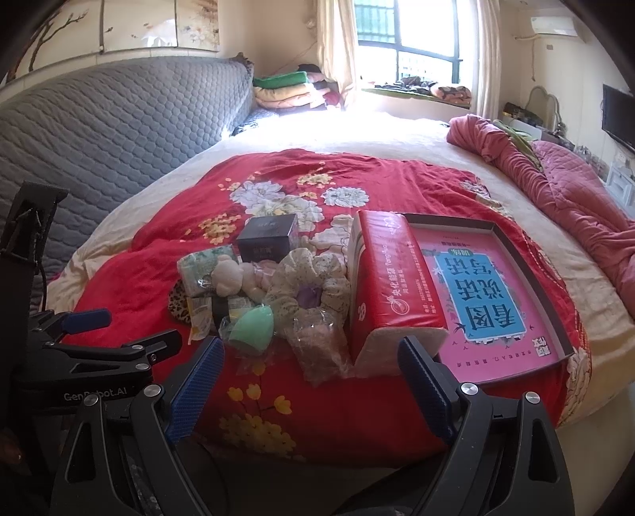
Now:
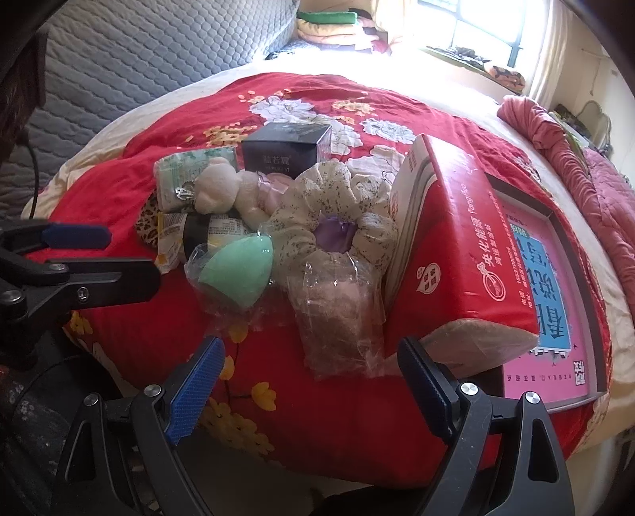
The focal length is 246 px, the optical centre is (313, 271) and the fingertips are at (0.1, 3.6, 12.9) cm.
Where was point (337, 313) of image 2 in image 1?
[316, 343]
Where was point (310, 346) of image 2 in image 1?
[305, 366]
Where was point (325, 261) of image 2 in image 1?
[305, 315]
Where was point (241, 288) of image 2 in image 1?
[257, 339]
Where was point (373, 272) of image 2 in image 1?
[336, 315]
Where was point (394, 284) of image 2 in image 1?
[352, 318]
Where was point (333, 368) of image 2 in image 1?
[321, 376]
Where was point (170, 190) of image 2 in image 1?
[193, 282]
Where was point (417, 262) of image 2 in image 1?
[358, 304]
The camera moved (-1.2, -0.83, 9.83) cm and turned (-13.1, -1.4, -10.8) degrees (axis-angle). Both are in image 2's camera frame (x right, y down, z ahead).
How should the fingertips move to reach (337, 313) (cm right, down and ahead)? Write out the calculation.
In image 1: (316, 343)
Lens distortion: too large to triangulate
Estimated depth ≈ 13.4 cm
Right of the camera = (x - centre x) × depth / focal length = (337 - 313) × 13.4 / 246 = 1.3 cm
Down from the camera = (y - centre y) × depth / focal length = (313 - 271) × 13.4 / 246 = 2.3 cm
From the fingertips = (right, down, depth) - fingertips = (1.3, 2.3, 13.4) - (0.1, 3.6, 12.9) = (1.2, -1.3, 0.5) cm
Between the fingers? maybe
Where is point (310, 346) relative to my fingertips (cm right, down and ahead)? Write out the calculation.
In image 1: (305, 366)
Lens distortion: too large to triangulate
Estimated depth ≈ 14.4 cm
Right of the camera = (x - centre x) × depth / focal length = (310 - 313) × 14.4 / 246 = -0.2 cm
Down from the camera = (y - centre y) × depth / focal length = (346 - 271) × 14.4 / 246 = 4.4 cm
From the fingertips = (right, down, depth) - fingertips = (-0.2, 4.4, 14.4) - (0.1, 3.6, 12.9) = (-0.3, 0.8, 1.5) cm
Between the fingers? maybe
